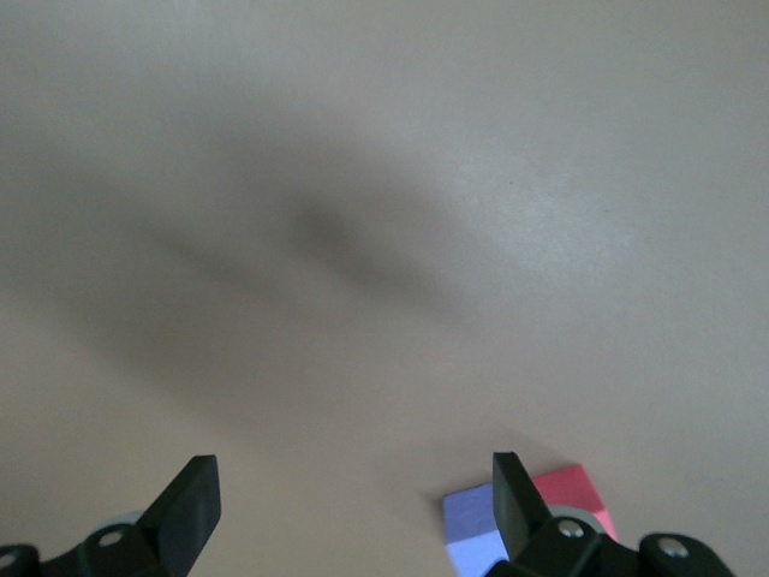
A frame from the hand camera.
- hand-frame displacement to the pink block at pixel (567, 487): right by 6.1 inches / down by 4.6 inches / forward by 7.3 inches
